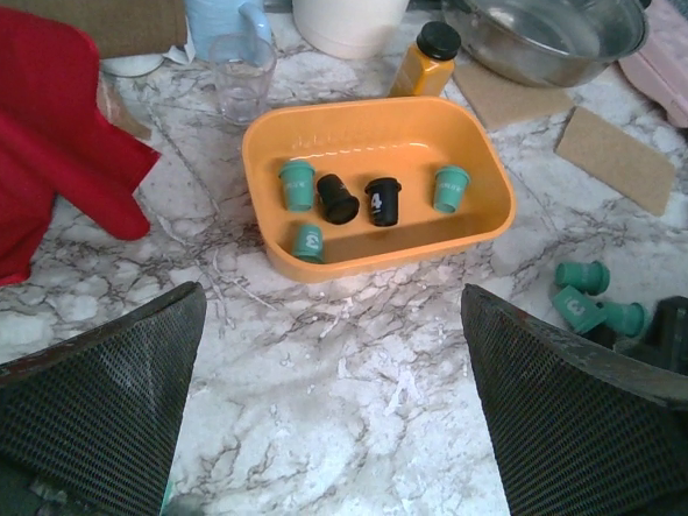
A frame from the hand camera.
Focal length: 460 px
<question>Horizontally, is the gripper to the left or right of the small yellow bottle in the frame?</question>
<answer>left</answer>
<question>hand right of the orange storage basket at 399,138?</question>
<answer>No</answer>
